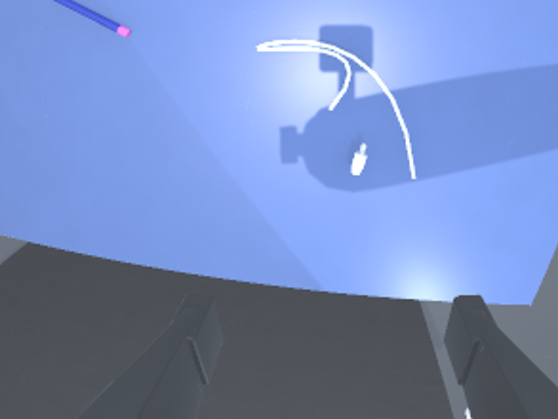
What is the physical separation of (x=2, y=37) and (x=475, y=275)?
0.697m

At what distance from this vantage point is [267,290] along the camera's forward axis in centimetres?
97.3

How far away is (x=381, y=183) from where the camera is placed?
0.357 meters

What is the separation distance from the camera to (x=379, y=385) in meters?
0.668

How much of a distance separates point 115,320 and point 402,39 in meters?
0.854

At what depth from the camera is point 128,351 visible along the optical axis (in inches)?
28.44

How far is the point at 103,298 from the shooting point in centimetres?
88.2

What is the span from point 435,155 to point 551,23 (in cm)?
19.9

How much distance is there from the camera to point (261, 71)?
332 mm

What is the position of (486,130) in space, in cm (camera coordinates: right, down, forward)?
(21.0, -8.4, 31.6)

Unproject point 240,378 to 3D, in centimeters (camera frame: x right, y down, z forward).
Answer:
(-8.9, 34.6, 68.5)

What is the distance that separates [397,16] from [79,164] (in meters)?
0.397

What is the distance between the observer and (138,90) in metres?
0.357

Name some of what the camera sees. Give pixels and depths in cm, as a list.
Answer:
- pencil (92, 16): 32.1 cm
- plug (358, 160): 34.0 cm

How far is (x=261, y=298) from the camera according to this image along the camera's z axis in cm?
94.0
